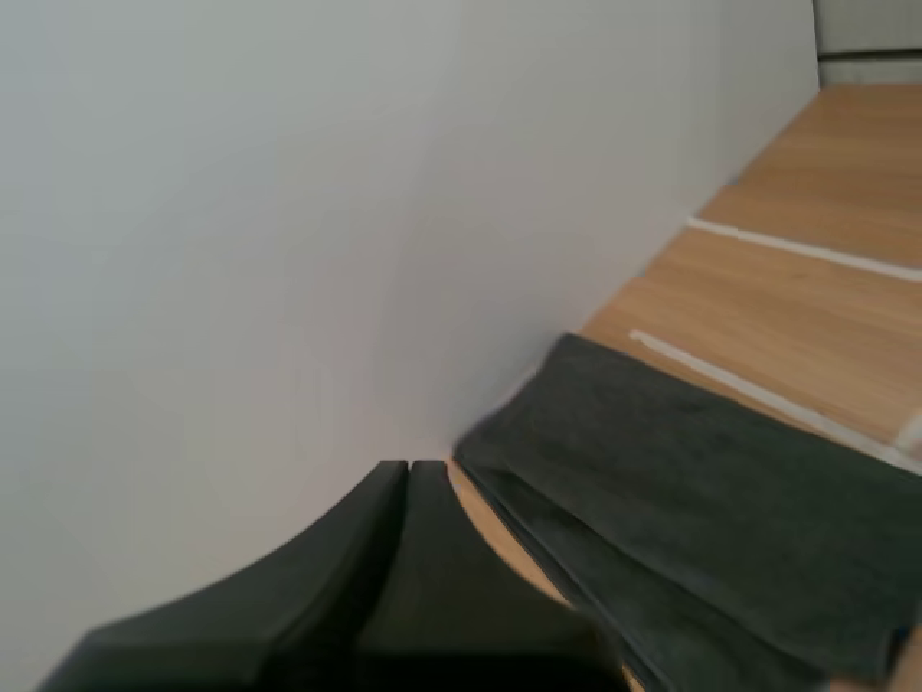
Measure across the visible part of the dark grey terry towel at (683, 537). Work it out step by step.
Physical size ≈ 20.6 cm
Edges: (634, 657), (738, 405)
Size in the image = sqrt((738 - 634)^2 + (657 - 405)^2) = 273 px
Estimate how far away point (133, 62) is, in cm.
32.2
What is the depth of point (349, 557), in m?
0.076
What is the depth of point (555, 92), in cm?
48.6
